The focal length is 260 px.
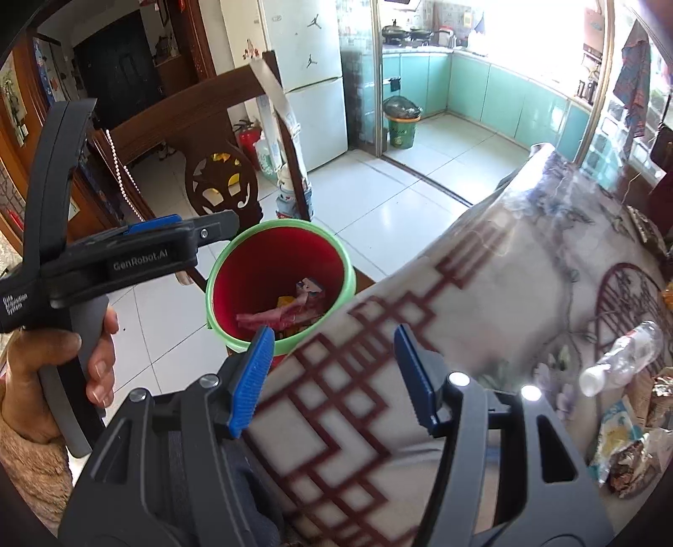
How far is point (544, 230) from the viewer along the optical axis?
0.993 feet

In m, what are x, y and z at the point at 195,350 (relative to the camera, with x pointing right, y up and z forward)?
(-0.633, -0.393, 1.009)

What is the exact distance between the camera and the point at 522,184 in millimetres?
370

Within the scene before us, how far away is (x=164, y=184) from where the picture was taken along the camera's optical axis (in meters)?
1.929

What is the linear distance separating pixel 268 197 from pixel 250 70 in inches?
47.39

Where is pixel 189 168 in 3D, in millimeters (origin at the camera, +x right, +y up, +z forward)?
(-306, 201, 458)

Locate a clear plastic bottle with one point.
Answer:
[623, 354]

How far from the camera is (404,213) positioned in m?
1.394

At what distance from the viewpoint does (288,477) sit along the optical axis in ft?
0.529

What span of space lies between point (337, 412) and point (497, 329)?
18.2cm

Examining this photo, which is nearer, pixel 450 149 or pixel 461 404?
pixel 461 404

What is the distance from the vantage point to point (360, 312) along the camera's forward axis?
0.861 feet

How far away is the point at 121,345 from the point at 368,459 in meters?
1.513

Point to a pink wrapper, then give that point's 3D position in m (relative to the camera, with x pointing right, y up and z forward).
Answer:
(274, 316), at (-0.112, -0.096, 0.459)

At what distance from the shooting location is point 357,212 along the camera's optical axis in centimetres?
142.8

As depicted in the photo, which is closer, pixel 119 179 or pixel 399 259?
pixel 119 179

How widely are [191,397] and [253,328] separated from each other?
17.13 inches

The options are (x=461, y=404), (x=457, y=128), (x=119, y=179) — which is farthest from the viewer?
(x=457, y=128)

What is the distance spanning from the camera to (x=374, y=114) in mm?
1551

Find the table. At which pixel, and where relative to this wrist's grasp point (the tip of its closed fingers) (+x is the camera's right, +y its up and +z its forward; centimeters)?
(484, 295), offset (16.6, 0.1, 12.6)
